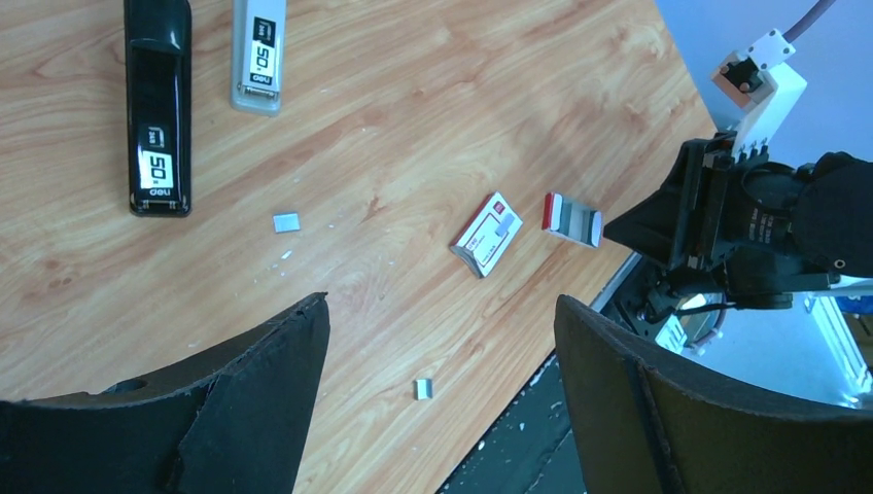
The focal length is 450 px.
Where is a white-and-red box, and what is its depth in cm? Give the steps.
Pixel: (480, 244)
Edge pixels: (470, 220), (506, 248)
Size in the image = sqrt((506 - 470)^2 + (248 - 220)^2) = 46 px
True size: about 4.1 cm
Distance from the camera = focal length * true size / size in the image = 450 * 4.1 / 46 = 40.1 cm
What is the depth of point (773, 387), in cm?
60.8
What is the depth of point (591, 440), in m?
0.112
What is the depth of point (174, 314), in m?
0.269
